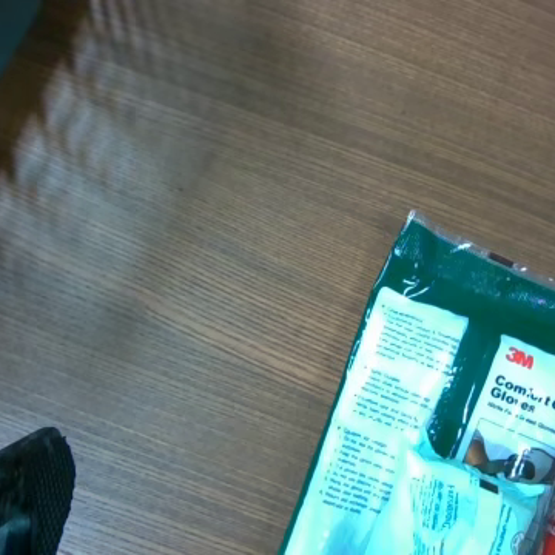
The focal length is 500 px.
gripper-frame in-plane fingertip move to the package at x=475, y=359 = 0.076 m right, then 0.085 m down
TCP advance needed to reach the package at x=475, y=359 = 0.152 m
